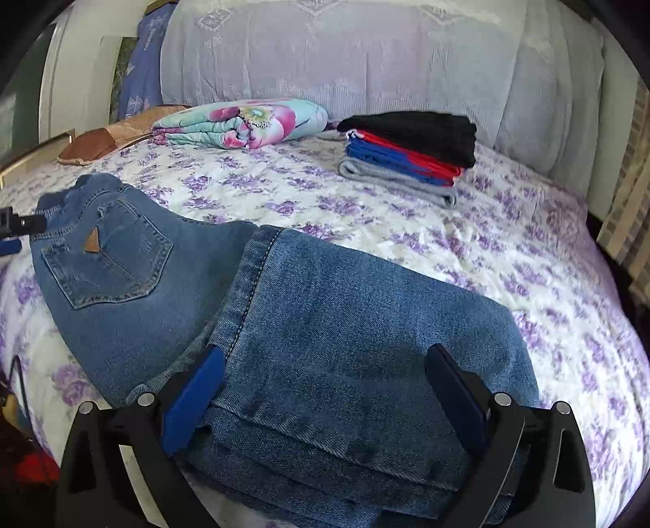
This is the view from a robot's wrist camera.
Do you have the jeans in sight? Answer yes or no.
yes
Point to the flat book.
not in this picture
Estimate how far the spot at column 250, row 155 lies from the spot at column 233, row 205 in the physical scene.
around 23.5 cm
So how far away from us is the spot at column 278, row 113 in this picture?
around 52.6 cm
